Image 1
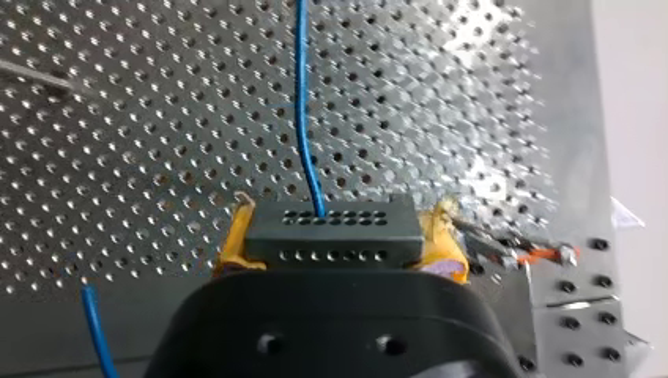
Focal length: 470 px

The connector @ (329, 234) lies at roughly five inches from the camera.
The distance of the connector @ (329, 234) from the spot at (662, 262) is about sixteen inches.
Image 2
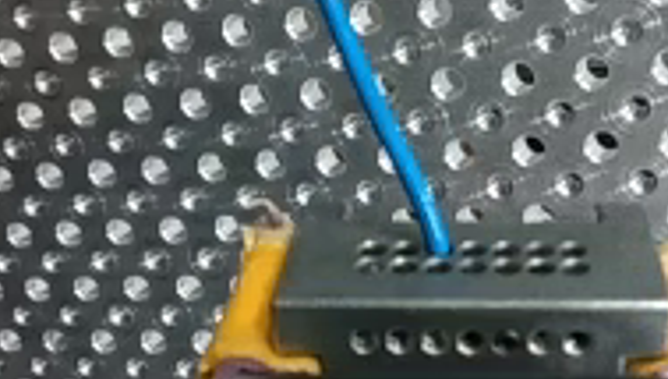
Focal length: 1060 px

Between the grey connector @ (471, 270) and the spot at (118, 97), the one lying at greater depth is the spot at (118, 97).
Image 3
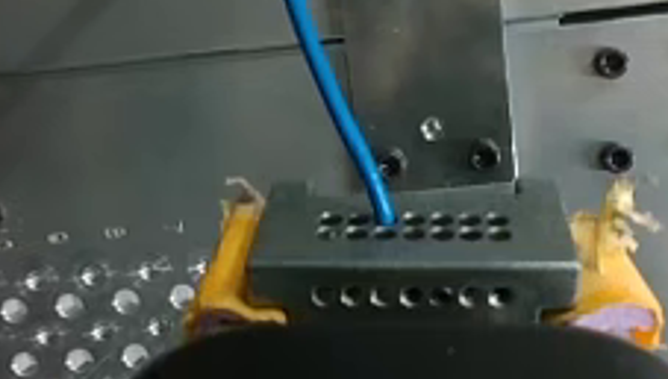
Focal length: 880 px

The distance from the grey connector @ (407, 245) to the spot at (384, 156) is six inches.
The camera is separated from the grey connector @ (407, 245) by five inches.
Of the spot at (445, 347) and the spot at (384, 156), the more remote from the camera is the spot at (384, 156).
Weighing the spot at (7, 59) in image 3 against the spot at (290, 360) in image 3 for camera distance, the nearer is the spot at (290, 360) in image 3.
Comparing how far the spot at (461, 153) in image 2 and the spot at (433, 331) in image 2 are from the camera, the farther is the spot at (461, 153) in image 2.
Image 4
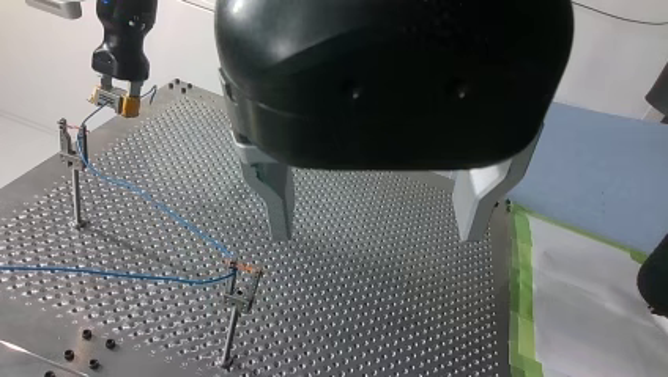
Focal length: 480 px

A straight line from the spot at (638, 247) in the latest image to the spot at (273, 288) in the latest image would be thirty-four inches long.
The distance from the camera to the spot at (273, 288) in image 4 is twenty-seven inches.
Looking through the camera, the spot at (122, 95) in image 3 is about twelve inches away.
